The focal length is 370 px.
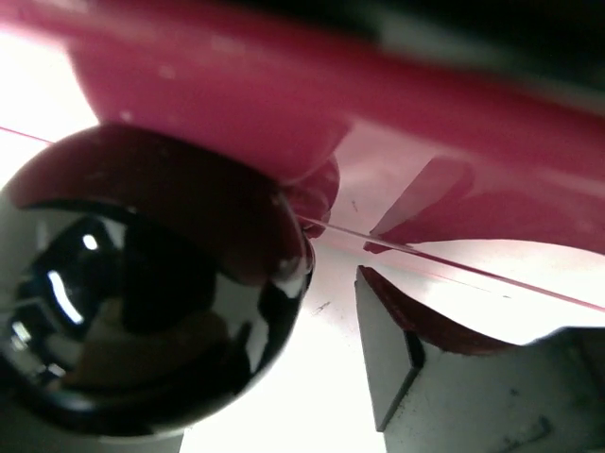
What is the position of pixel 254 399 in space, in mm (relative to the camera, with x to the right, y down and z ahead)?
(-24, 84, 183)

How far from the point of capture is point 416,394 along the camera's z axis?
0.068 meters

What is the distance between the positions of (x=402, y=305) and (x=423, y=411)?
3.5cm

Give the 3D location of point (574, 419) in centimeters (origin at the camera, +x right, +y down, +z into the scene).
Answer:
(2.5, 1.7, 3.3)

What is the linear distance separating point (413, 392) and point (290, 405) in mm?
129

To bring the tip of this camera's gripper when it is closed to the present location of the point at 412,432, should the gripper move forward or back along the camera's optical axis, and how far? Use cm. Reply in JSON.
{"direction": "back", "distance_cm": 7.5}

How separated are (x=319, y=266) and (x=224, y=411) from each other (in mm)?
87

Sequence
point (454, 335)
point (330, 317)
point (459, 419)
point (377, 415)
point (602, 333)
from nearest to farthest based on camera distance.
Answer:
point (602, 333) → point (459, 419) → point (454, 335) → point (377, 415) → point (330, 317)

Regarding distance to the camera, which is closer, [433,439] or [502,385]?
[502,385]

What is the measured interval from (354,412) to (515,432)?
15.4cm

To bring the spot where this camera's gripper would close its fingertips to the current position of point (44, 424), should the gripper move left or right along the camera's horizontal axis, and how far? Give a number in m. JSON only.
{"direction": "left", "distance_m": 0.030}

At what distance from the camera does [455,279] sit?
0.179m

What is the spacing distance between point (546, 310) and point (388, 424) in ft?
0.432

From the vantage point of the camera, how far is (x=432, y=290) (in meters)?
0.184

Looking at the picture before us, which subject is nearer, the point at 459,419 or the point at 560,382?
the point at 560,382

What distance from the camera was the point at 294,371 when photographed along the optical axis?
18.4 cm

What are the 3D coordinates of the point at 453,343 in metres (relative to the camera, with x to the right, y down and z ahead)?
(0.029, 0.021, 0.070)

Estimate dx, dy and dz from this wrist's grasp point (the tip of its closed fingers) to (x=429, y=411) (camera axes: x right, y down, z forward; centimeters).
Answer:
(2.8, 1.5, -8.6)

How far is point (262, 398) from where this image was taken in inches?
7.22

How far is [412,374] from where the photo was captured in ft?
0.224

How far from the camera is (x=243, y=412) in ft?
0.602

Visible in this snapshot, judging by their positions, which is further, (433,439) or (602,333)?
(433,439)

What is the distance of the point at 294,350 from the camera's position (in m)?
0.185

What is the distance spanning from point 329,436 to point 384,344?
11.6 cm

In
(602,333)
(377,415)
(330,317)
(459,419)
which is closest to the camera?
(602,333)

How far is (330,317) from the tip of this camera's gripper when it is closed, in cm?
4.9

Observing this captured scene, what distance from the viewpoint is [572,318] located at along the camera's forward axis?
17.7 centimetres
